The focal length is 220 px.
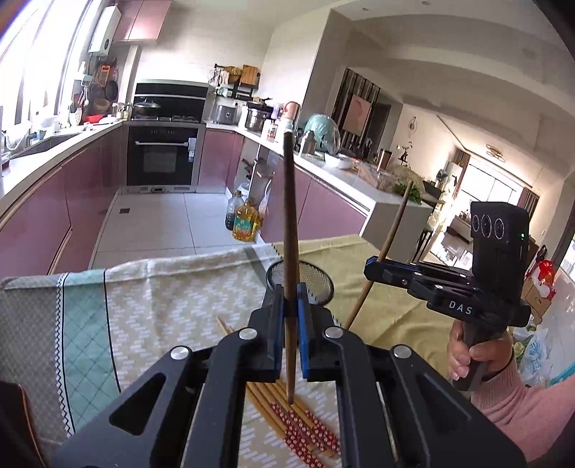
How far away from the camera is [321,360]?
0.224 ft

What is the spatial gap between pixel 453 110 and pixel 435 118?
4.885 ft

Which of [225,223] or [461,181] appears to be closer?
[225,223]

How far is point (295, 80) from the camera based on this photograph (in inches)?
66.61

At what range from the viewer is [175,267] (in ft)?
1.103

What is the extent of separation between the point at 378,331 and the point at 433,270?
0.205 metres

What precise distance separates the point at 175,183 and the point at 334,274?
224.0cm

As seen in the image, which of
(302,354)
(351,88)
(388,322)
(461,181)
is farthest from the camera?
(461,181)

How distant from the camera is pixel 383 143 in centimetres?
404.5

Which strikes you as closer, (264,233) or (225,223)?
(264,233)

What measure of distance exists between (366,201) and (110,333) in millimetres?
865

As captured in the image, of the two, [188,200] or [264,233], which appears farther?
[188,200]

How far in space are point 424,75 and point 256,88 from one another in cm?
235.2

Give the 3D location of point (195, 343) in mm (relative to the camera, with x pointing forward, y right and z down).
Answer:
(250, -121, 144)

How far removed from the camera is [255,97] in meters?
2.364

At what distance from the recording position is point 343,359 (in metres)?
0.064

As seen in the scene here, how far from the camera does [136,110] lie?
1638 mm

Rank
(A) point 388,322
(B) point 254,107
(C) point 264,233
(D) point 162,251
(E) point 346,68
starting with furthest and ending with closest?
(E) point 346,68
(B) point 254,107
(C) point 264,233
(D) point 162,251
(A) point 388,322

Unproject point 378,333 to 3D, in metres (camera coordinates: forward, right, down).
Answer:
(0.341, 0.160, 0.174)

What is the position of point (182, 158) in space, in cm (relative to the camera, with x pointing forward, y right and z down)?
(204.5, -110.1, -78.7)

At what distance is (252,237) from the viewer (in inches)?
71.81

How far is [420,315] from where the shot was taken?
1.313ft

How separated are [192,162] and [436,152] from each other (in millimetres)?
5909
